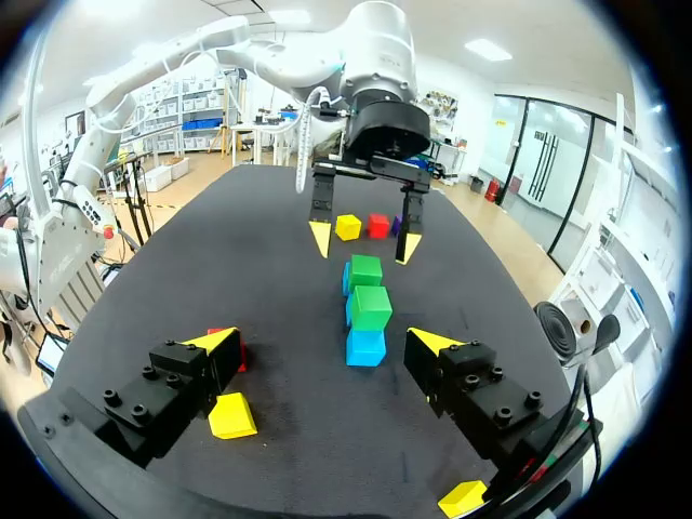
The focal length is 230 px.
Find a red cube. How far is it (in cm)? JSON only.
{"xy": [378, 222], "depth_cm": 37.8}
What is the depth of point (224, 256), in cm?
29.9
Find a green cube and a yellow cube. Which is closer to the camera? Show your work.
Green cube: at (371, 308), depth: about 18.3 cm
Yellow cube: at (231, 421), depth: about 11.3 cm
Depths: 11.3 < 18.3
Closer to the camera: yellow cube
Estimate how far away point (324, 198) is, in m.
0.230
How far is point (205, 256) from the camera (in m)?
0.293
